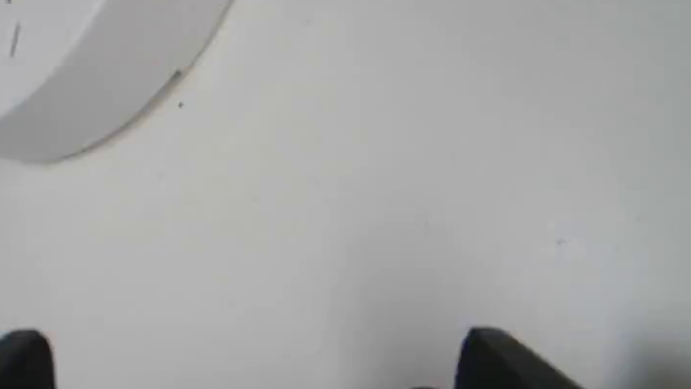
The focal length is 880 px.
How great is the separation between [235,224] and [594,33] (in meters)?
0.081

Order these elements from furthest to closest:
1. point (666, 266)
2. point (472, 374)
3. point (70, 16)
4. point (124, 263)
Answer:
point (124, 263)
point (70, 16)
point (666, 266)
point (472, 374)

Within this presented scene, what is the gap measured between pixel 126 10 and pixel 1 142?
0.052 metres

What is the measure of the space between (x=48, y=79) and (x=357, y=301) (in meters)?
0.081

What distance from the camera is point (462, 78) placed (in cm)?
16.1

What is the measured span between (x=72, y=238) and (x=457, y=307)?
107mm

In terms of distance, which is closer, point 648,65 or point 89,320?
point 648,65

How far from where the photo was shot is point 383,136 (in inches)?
6.64

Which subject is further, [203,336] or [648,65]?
[203,336]

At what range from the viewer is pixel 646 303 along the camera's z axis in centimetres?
13.8

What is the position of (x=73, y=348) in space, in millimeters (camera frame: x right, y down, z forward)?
(-66, 38, 211)

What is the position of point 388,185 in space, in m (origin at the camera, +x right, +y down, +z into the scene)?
(0.008, -0.002, 0.166)

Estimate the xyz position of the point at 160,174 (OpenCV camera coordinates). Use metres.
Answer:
(-0.043, -0.005, 0.201)

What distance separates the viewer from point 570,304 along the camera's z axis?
0.145 m

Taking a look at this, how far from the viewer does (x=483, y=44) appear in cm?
16.0

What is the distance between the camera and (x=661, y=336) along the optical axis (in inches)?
5.39

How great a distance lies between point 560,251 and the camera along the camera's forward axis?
147mm

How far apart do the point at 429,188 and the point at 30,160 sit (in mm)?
113

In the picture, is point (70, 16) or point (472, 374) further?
point (70, 16)

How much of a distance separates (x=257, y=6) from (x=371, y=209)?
0.182 feet

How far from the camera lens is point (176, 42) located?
192 millimetres

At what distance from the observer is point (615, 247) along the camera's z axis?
0.466 feet

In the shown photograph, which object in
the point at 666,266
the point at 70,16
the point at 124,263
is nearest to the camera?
the point at 666,266
